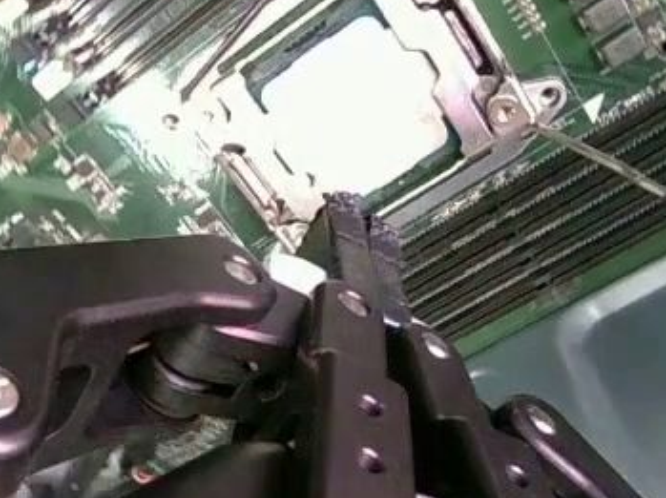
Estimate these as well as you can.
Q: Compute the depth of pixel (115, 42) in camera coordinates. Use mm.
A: 215 mm
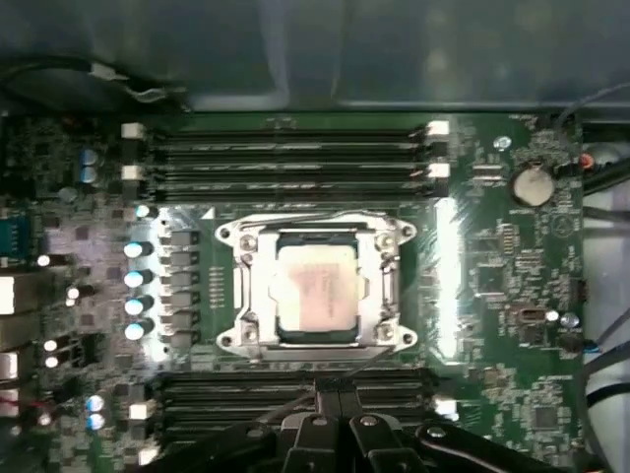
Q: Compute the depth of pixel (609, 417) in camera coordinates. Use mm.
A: 219 mm
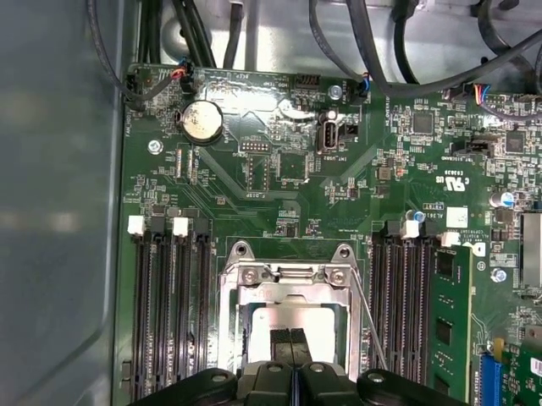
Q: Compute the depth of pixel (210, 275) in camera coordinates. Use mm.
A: 174 mm
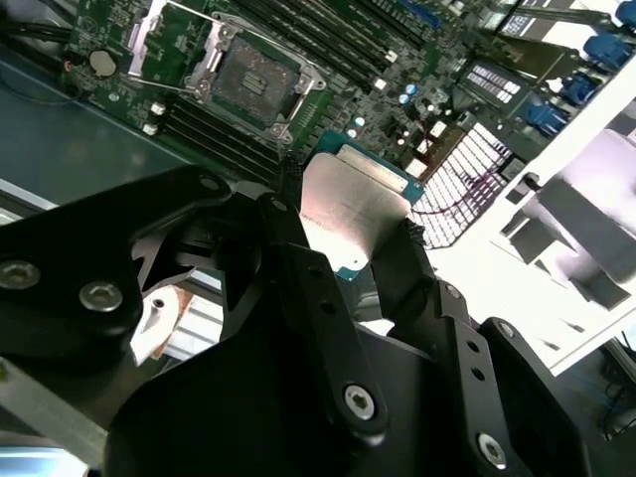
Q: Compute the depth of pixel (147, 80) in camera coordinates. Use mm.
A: 328 mm
